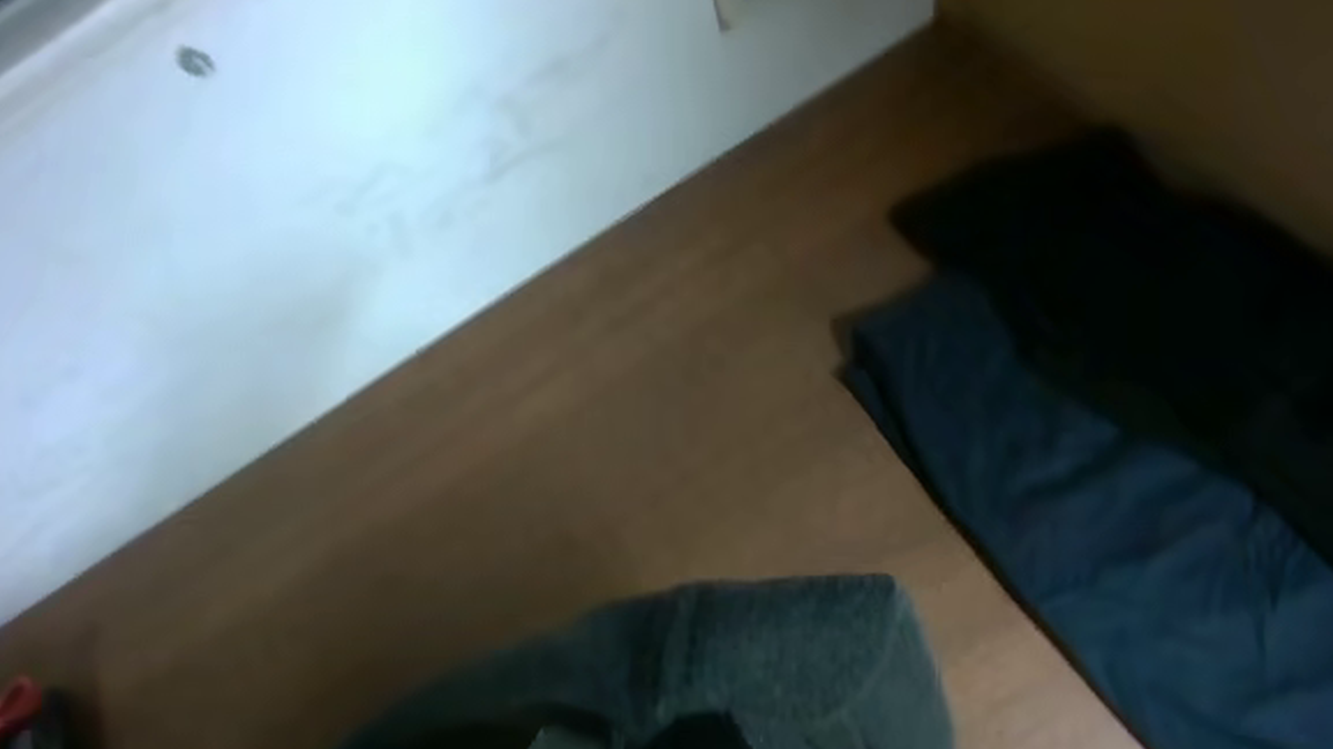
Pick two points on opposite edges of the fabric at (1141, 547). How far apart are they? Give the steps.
True size ≈ 15.5 cm
Edge pixels: (1049, 629), (1223, 477)
Size in the image = √((1223 − 1049)² + (629 − 477)²) = 231 px
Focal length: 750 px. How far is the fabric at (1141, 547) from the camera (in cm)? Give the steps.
Distance = focal length × true size / size in the image = 750 × 15.5 / 231 = 50.3 cm
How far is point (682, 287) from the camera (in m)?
0.691
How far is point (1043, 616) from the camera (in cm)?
48.8
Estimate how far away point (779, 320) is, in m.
0.648
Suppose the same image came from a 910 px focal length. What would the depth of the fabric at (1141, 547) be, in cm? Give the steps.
Distance = focal length × true size / size in the image = 910 × 15.5 / 231 = 61.1 cm
